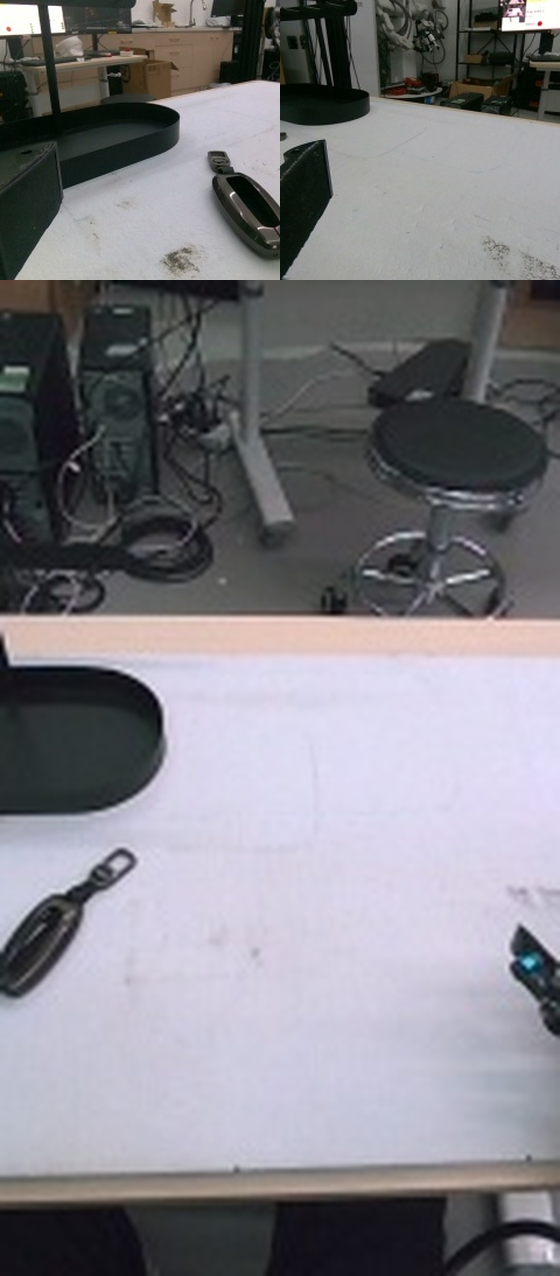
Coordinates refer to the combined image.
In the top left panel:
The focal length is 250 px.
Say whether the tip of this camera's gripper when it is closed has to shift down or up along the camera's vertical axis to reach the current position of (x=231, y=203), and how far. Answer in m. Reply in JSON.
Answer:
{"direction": "down", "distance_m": 0.041}

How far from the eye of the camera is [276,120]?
1.415ft

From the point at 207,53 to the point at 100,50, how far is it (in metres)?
1.913

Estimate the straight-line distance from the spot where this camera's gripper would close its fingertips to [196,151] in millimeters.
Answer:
206

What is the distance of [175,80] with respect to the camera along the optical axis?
10.790 feet

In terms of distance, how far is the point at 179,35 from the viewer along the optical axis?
10.281ft

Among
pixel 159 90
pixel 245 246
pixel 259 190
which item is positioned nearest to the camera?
pixel 245 246

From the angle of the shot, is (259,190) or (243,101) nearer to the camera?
(259,190)

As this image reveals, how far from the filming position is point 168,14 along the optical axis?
9.987 ft

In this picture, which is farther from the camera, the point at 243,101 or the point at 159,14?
the point at 159,14

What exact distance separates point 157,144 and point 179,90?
3174mm

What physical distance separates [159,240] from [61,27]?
6.087 ft

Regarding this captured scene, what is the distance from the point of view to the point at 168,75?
8.271 feet

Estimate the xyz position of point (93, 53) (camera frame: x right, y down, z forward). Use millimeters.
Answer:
(-359, -685, 2002)

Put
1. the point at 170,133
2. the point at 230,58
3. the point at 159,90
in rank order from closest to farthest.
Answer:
the point at 170,133, the point at 159,90, the point at 230,58

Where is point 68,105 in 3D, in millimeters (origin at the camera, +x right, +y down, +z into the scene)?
(-626, -303, 2248)

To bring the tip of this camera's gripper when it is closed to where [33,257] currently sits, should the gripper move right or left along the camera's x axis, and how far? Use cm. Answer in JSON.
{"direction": "left", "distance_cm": 8.2}

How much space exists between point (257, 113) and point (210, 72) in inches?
131.38

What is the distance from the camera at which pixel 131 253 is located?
160 mm

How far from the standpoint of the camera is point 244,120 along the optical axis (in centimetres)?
43.1

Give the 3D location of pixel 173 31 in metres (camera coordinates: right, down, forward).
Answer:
(0.410, -1.334, 3.058)

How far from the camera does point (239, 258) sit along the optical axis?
153 millimetres

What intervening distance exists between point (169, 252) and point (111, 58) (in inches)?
71.19

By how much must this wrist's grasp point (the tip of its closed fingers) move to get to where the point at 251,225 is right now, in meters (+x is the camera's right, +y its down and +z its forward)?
(0.058, 0.050, 0.052)

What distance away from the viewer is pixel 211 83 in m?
3.645

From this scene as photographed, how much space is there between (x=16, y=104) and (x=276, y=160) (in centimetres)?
267.2

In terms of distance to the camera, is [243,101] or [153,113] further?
[243,101]
